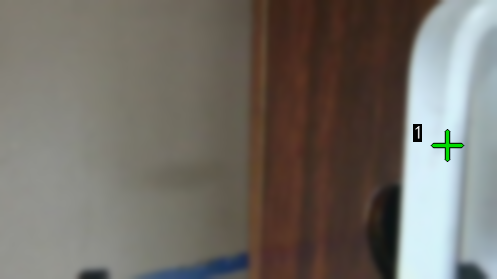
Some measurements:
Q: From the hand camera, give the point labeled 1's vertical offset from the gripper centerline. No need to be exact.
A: Up: 5 centimeters
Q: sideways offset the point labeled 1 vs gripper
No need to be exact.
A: Right: 4 centimeters
